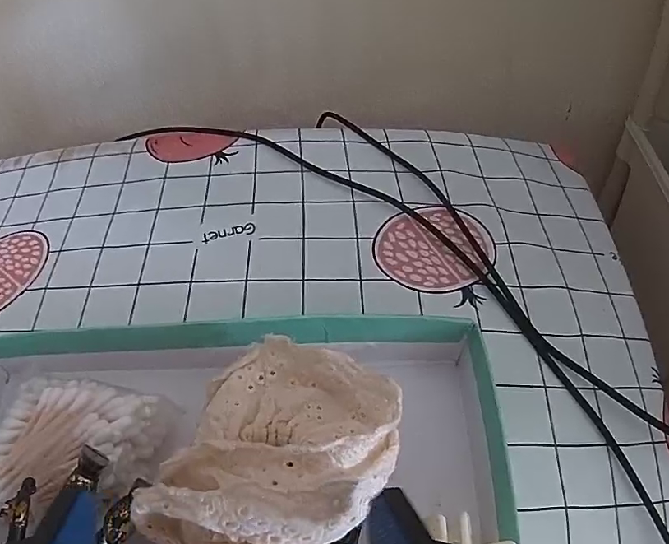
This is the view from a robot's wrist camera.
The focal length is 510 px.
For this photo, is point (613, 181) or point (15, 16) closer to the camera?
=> point (15, 16)
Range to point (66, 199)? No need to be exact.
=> 31 cm
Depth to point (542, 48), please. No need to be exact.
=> 35 cm
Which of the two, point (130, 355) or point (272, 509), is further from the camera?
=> point (130, 355)
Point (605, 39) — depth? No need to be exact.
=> 34 cm
